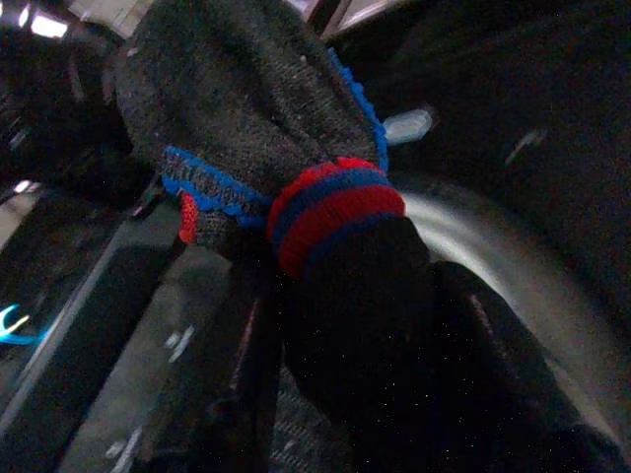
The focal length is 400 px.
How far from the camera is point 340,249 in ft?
0.25

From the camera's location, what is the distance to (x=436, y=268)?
0.09 metres

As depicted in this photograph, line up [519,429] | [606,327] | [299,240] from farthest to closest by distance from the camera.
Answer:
[606,327] → [299,240] → [519,429]

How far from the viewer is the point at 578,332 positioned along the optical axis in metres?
0.23

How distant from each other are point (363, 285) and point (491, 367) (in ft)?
0.08

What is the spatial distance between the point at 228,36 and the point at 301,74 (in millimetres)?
20

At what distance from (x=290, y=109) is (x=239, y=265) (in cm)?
3.7

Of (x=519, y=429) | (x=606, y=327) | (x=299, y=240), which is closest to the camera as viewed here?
(x=519, y=429)

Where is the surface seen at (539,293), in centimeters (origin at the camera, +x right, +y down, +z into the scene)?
(14.1, 3.7, 25.8)

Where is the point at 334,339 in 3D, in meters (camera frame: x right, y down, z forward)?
(0.003, 0.019, 0.075)

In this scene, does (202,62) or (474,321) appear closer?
(474,321)

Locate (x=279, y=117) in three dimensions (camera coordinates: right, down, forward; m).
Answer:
(-0.009, -0.027, 0.092)

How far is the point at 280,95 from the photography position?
9.2 cm

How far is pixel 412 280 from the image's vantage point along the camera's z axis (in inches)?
3.02

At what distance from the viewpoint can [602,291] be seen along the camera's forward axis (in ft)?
0.70

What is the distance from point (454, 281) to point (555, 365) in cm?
2.3

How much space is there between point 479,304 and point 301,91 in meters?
0.06

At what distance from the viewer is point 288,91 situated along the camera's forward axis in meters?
0.09

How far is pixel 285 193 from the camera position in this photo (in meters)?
0.09

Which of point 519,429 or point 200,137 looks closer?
point 519,429

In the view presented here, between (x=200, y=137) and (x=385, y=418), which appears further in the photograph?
(x=200, y=137)

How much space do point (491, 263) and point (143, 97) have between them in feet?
0.84

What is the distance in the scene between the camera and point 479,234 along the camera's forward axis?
29.1 centimetres
